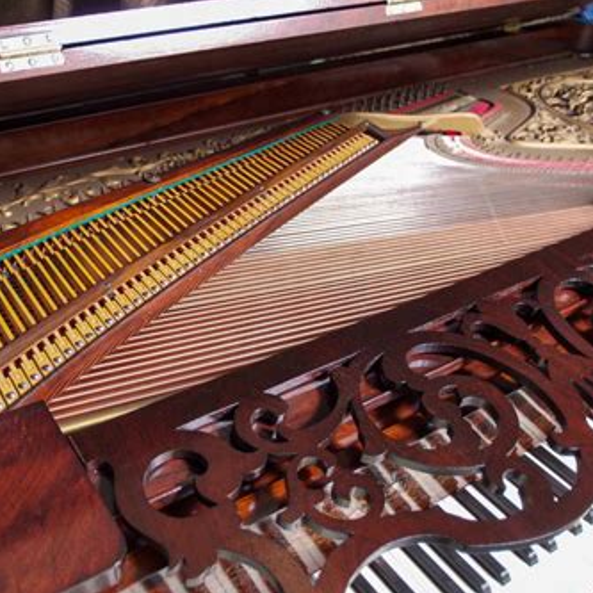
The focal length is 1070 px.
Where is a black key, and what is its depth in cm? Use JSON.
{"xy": [488, 515], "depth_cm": 82.2}
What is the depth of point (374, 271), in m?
1.009
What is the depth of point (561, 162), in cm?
122.5
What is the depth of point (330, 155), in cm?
120.5
